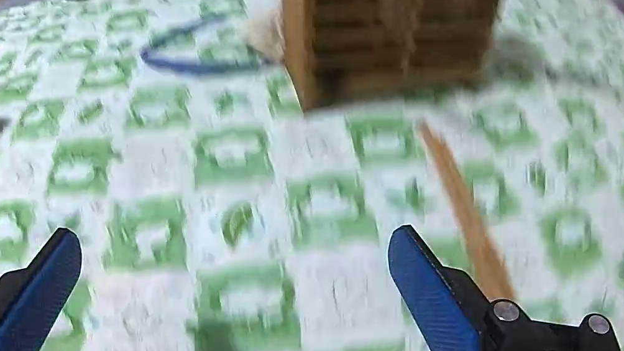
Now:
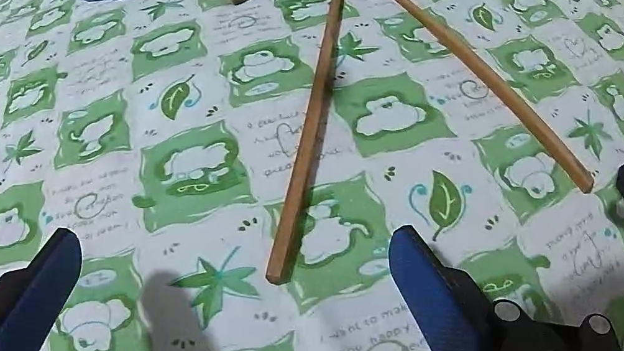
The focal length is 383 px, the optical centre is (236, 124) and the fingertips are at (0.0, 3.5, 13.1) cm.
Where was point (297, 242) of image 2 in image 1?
out of view
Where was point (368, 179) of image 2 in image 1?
[406, 346]
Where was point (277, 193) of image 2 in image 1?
[324, 348]
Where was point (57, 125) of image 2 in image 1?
[108, 216]
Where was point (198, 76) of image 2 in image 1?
[263, 202]
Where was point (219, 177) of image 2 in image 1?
[273, 323]
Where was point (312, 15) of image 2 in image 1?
[382, 152]
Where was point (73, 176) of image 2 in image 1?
[122, 282]
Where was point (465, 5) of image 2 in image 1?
[524, 161]
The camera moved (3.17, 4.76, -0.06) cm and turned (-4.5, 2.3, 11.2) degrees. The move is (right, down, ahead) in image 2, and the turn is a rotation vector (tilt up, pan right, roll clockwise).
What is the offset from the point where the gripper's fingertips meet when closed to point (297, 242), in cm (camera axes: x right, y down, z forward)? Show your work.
In image 1: out of view, so can't triangulate
Estimated depth ≈ 13.3 cm
Right of the camera ≈ 2.2 cm
Down from the camera ≈ 4.3 cm
Offset = (right, down, depth) − fingertips = (2.2, 4.3, 13.3) − (0.0, 3.5, 13.1) = (2.2, 0.8, 0.2) cm
Between the fingers? maybe
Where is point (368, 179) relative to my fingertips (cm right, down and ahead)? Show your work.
In image 1: (406, 346)
Lens distortion: too large to triangulate
Estimated depth ≈ 14.3 cm
Right of the camera ≈ 5.2 cm
Down from the camera ≈ 2.2 cm
Offset = (right, down, depth) − fingertips = (5.2, 2.2, 14.3) − (0.0, 3.5, 13.1) = (5.2, -1.3, 1.2) cm
Between the fingers? no
